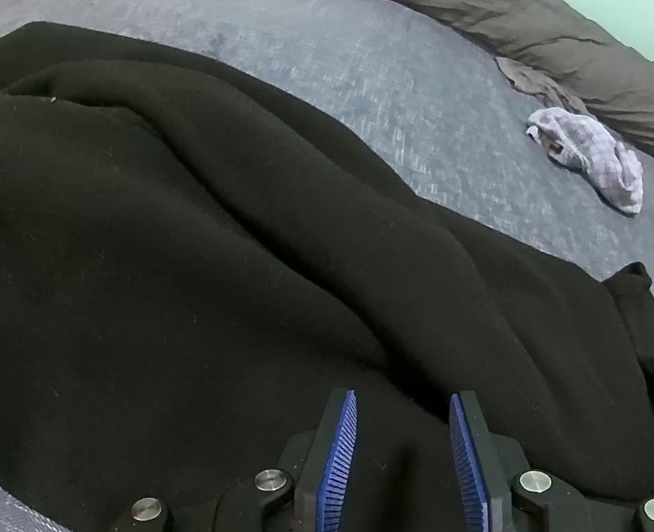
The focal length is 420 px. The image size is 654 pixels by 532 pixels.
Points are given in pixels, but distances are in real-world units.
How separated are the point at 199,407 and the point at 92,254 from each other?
0.241 ft

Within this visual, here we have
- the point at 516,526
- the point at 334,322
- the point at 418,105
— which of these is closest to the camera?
the point at 516,526

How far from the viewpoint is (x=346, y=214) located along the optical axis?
188 mm

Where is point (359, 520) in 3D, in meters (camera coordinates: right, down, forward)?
(0.009, 0.096, 0.139)

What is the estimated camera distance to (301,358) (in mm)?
168

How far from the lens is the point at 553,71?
703mm

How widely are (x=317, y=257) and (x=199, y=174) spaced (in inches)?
2.73

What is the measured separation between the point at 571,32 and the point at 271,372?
3.114 feet

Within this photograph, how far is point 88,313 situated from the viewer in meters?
0.142

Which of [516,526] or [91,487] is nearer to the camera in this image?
[516,526]

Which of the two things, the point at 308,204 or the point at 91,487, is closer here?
the point at 91,487

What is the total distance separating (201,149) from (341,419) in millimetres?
142

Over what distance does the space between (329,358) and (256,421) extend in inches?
1.62

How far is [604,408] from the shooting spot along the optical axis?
0.196 metres

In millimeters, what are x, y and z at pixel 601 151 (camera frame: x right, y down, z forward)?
(363, -162, 462)

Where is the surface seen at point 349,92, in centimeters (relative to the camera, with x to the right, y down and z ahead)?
(1.7, -16.6, 37.8)

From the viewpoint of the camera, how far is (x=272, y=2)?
484 mm

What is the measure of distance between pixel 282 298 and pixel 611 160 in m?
0.510

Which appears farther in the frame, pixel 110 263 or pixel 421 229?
pixel 421 229

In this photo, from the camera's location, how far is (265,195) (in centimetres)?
18.6

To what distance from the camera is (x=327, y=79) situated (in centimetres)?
38.1

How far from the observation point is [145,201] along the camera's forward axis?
16.4 cm

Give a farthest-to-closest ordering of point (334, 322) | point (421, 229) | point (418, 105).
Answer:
point (418, 105) → point (421, 229) → point (334, 322)
